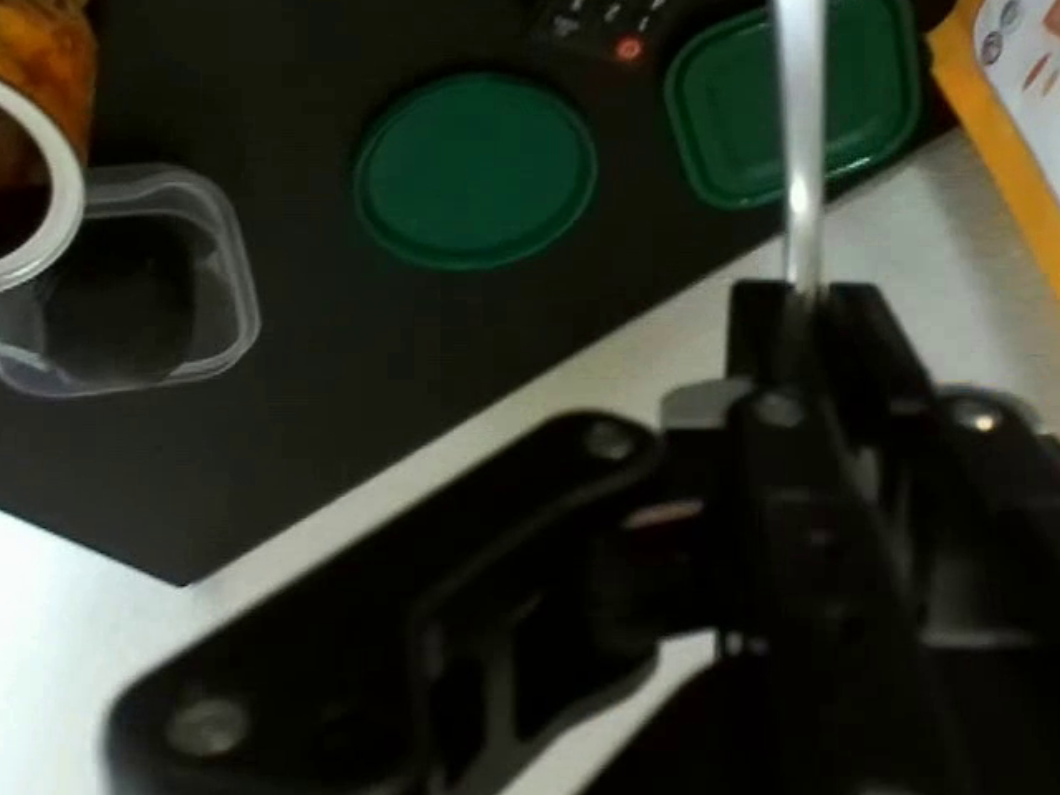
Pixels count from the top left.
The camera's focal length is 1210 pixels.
Is the breadth of the green lid @ x=474, y=173 smaller than 20 centimetres?
yes
What is the distance between the camera and the green lid @ x=474, y=173, in centimeters?
44.4 centimetres
